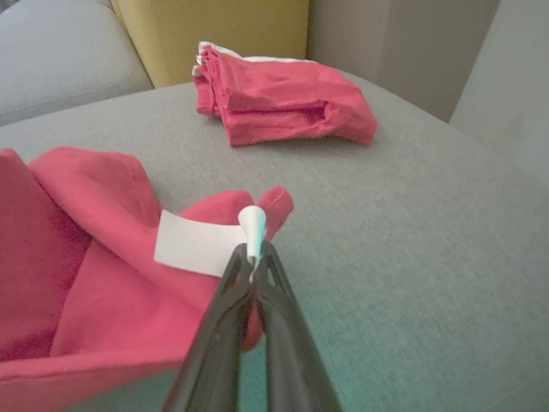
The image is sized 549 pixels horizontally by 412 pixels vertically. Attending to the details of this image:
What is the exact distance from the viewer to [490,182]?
25.3 centimetres

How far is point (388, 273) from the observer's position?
7.12 inches

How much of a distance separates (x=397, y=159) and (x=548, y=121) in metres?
0.456

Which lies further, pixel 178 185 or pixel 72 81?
pixel 72 81

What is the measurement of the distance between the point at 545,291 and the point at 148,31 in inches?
23.95

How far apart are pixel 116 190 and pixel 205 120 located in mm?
164

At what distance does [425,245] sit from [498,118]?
1.830ft

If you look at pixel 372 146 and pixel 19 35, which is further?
pixel 19 35

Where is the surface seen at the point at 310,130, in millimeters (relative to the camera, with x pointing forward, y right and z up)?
(249, 30, 64)

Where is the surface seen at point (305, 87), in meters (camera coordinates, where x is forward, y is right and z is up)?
(0.269, 0.027, 0.107)

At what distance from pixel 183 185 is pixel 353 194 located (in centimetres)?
13.4

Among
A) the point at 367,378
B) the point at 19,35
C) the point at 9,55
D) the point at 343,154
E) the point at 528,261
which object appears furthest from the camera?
the point at 19,35

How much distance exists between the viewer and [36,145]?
26.7 cm

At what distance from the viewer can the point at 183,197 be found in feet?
0.702

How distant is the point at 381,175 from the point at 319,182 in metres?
0.055

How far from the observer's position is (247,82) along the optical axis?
0.265m

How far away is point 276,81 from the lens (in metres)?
0.291

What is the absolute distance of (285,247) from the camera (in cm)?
18.7

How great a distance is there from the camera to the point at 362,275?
0.582 feet

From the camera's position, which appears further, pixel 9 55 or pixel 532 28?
pixel 9 55

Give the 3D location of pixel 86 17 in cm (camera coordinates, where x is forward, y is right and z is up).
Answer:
(92.7, -63.5, 63.9)

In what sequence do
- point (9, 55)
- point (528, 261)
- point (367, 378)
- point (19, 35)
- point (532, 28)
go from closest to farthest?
point (367, 378), point (528, 261), point (532, 28), point (9, 55), point (19, 35)

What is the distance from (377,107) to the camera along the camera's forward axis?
0.351 metres
